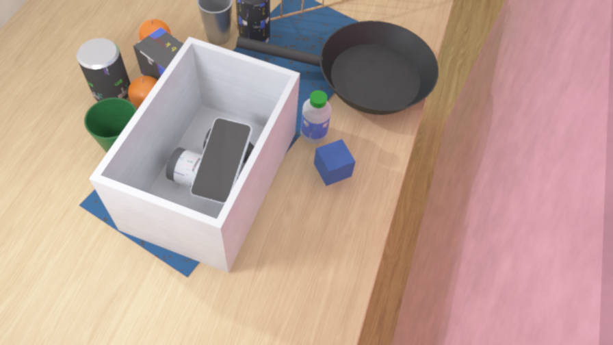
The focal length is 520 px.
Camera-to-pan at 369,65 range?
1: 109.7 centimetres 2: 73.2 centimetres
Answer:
1
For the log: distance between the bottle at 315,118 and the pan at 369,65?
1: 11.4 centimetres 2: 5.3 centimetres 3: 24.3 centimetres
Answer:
3
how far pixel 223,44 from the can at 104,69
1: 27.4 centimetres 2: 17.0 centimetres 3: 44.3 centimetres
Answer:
1
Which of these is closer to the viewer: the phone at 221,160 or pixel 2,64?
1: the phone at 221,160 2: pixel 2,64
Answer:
1
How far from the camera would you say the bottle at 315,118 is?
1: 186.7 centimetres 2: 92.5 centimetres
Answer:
2
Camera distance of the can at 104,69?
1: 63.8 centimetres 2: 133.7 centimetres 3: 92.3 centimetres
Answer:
3
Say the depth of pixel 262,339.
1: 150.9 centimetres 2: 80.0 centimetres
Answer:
2
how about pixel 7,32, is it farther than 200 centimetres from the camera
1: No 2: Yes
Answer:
1
